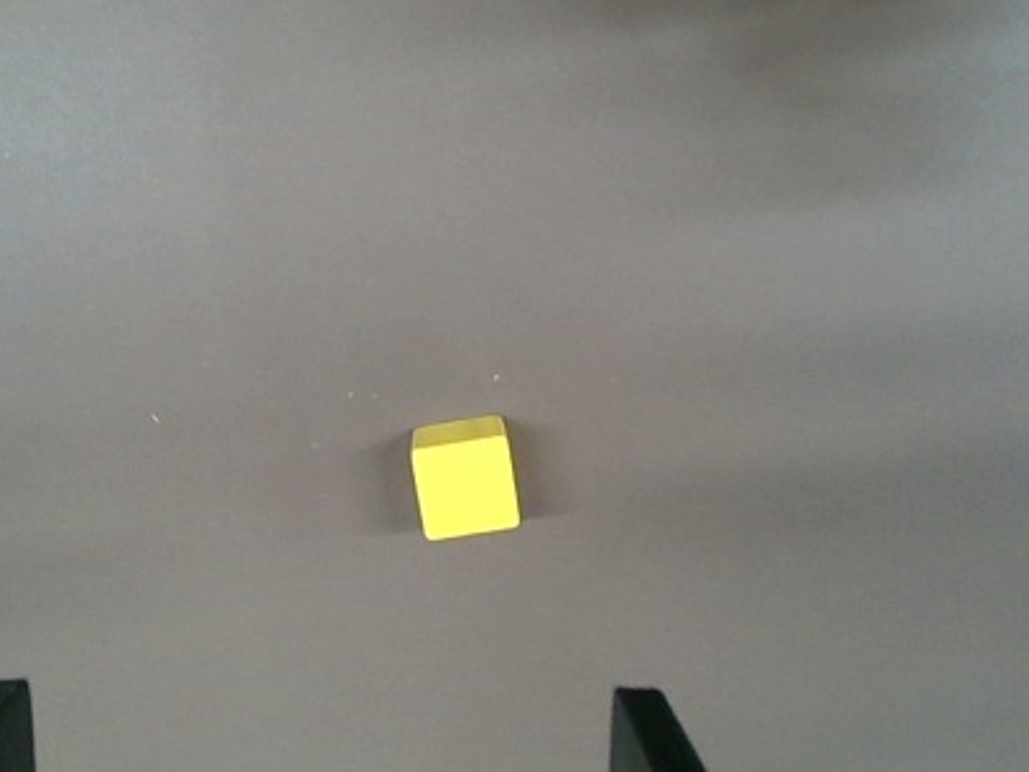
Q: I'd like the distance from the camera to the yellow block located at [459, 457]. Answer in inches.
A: About 19.5 inches
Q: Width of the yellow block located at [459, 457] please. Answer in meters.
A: About 0.050 meters
